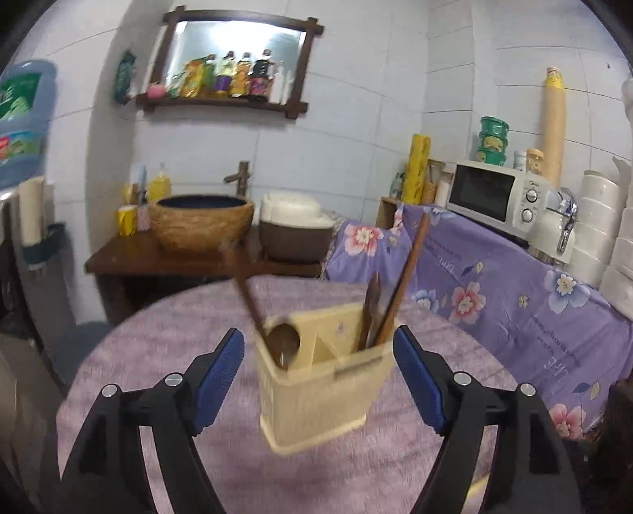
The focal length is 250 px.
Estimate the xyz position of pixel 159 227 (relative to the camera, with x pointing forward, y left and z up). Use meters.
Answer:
(0.641, 0.475, 0.093)

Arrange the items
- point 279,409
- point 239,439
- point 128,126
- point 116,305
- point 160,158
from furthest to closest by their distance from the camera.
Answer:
1. point 160,158
2. point 128,126
3. point 116,305
4. point 239,439
5. point 279,409

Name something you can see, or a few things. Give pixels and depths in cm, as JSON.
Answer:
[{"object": "white microwave", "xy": [496, 197], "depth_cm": 74.2}, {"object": "brown spoon", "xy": [282, 343], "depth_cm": 22.3}, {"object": "cream utensil holder", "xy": [318, 389], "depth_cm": 18.2}]

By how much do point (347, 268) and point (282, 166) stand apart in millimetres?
595

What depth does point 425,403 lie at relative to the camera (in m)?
0.068

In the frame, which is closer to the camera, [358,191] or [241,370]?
[241,370]

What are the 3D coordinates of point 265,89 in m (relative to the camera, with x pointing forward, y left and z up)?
(0.818, 0.206, 0.679)

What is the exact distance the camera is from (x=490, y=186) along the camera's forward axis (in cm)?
76.6

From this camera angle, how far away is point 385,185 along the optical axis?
1.294 meters

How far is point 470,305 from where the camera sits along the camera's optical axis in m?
0.703

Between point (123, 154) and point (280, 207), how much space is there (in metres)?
0.753

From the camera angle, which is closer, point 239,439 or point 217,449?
point 217,449

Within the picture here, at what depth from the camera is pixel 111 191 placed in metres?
0.674

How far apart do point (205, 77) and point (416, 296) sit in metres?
1.272

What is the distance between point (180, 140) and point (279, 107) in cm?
45.1

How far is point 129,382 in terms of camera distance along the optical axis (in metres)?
0.243

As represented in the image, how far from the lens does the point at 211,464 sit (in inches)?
7.09

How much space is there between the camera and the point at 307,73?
36.78 inches
